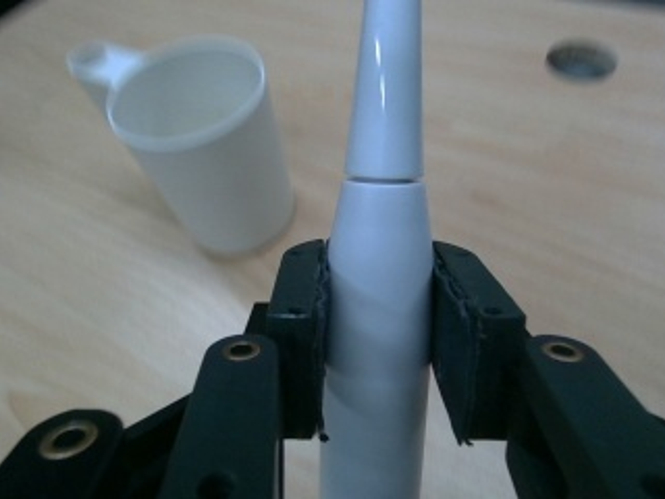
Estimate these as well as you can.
| the spot at pixel [524, 256] camera depth (mm) | 250 |
| distance camera to the spot at pixel [639, 287] (mm) | 232 |
| which nearer the spot at pixel [42, 119] vs the spot at pixel [580, 206] | spot at pixel [580, 206] |
| the spot at pixel [167, 250] vs the spot at pixel [568, 310] closest | spot at pixel [568, 310] |
| measured depth of the spot at pixel [294, 473] (mm) | 205 |
| d(the spot at pixel [167, 250], the spot at pixel [580, 206]) (mm) | 252 |
